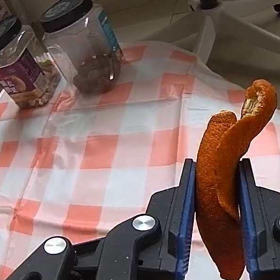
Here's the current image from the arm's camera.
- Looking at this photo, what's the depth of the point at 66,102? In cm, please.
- About 52.7cm from the camera.
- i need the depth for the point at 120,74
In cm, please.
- The camera is 52.2cm from the point at 120,74.
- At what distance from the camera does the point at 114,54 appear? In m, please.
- About 0.501m from the camera.
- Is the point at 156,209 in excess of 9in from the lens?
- No
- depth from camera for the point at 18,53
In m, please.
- 0.478m from the camera.
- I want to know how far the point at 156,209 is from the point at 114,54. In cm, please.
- Close to 44.6cm.
